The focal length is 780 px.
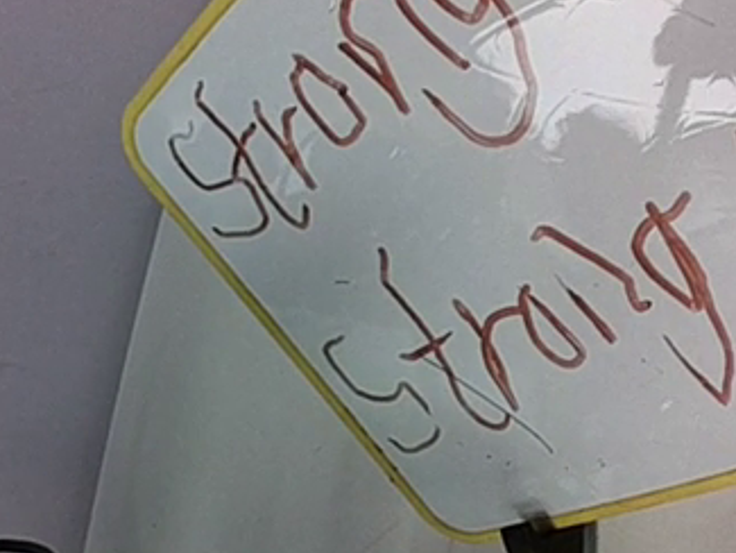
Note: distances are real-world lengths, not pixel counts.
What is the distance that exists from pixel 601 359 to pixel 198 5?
2.536 feet

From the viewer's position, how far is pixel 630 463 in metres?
0.237

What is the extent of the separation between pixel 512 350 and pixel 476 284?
0.080 feet

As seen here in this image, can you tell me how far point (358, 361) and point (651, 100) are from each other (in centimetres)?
13.9

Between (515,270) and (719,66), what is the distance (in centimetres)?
8.4

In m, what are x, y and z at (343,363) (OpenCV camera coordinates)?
(-0.009, 0.031, 0.275)

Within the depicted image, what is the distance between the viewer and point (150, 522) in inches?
22.95

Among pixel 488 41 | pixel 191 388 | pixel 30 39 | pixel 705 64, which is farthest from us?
pixel 30 39

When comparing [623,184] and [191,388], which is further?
[191,388]

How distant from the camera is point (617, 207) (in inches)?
7.68

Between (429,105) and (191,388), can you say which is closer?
(429,105)

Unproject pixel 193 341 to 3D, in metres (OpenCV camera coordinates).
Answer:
(-0.138, 0.050, 0.606)

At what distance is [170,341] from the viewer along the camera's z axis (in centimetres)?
64.2

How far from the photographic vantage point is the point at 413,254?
0.234m

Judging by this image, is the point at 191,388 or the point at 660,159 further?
the point at 191,388

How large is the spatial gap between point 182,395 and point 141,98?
38.8 cm

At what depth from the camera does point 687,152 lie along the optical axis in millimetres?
178

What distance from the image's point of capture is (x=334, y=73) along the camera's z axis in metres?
0.209

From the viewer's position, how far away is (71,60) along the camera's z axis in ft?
2.508

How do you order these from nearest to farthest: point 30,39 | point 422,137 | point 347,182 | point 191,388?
point 422,137
point 347,182
point 191,388
point 30,39

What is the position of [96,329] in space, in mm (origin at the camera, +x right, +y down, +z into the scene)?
(-274, 51, 754)

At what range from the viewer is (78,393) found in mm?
736
